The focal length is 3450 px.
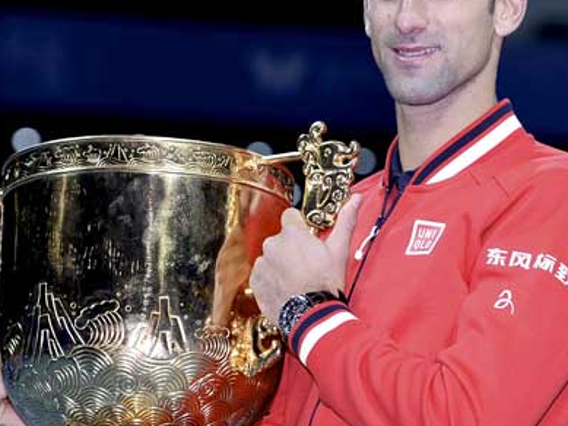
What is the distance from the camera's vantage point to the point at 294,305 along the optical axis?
485 cm

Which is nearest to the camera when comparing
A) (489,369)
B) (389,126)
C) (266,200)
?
(489,369)

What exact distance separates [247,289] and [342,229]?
186 mm

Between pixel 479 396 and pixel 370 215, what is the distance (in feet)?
3.64

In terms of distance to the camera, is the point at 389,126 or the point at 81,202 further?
the point at 389,126

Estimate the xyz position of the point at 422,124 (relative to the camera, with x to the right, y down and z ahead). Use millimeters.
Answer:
(214, -136, 5322)

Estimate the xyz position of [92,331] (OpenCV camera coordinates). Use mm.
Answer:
(-277, 172, 4998)

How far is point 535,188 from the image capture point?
4.92m

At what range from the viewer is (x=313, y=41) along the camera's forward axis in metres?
19.6

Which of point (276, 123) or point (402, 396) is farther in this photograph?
point (276, 123)

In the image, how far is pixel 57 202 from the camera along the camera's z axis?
520 centimetres

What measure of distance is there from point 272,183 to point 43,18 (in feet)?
45.8

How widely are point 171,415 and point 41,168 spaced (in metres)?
0.46

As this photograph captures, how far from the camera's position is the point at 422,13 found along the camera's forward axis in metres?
5.15

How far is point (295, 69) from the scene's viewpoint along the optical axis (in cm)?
1955

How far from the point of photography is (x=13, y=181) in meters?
5.42

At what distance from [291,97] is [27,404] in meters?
14.2

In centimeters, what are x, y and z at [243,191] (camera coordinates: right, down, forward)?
(-6, -3, 525)

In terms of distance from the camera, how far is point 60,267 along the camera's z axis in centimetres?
512

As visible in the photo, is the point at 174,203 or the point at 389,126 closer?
the point at 174,203

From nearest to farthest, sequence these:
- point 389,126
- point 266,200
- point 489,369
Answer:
point 489,369, point 266,200, point 389,126

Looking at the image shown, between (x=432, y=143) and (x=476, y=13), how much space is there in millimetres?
234

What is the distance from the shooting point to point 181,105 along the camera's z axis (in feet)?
63.7
